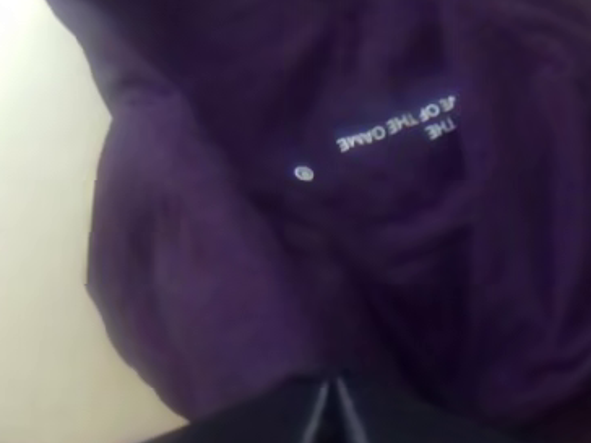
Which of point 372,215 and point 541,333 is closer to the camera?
point 541,333

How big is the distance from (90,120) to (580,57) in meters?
0.270

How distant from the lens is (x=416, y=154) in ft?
0.902

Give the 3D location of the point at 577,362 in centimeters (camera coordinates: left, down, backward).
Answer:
(-11.5, 5.8, -20.3)

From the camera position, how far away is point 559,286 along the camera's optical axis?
8.64 inches

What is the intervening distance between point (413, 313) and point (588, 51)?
0.566 feet

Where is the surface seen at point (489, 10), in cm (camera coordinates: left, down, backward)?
(-10.4, -11.6, -27.6)

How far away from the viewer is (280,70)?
289mm

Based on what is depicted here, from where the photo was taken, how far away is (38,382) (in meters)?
0.259

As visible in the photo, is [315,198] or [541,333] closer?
[541,333]

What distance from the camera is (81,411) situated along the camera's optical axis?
0.256 m

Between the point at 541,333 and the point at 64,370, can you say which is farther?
the point at 64,370

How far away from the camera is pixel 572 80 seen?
0.258 metres

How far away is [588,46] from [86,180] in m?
0.282

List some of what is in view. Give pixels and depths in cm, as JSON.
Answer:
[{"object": "t-shirt", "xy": [336, 65], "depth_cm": 29.6}]

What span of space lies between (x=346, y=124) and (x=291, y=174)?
1.64 inches

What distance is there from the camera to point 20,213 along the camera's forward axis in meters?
0.282

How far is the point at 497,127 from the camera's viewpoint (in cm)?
25.2
